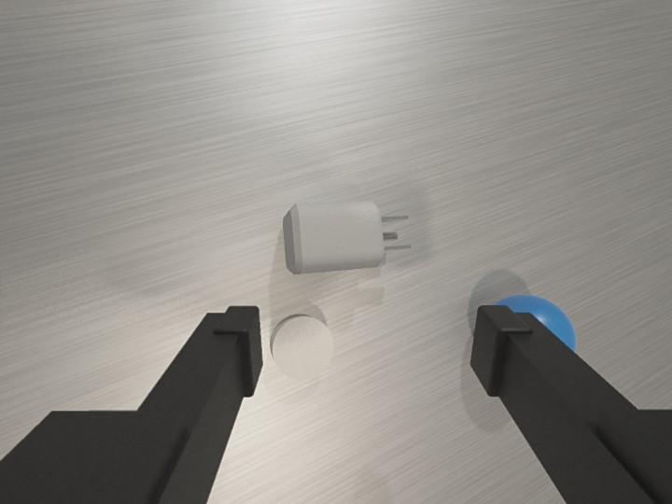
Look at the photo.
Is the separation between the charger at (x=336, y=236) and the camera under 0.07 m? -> No.
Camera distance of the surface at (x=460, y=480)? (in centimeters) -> Around 17.7 cm.
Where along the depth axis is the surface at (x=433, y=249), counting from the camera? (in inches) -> Around 7.2 in.
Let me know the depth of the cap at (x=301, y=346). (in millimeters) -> Around 148 mm.
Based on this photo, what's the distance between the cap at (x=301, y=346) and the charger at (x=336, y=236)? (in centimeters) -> Around 4.9 cm.
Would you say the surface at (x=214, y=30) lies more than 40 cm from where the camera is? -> No.
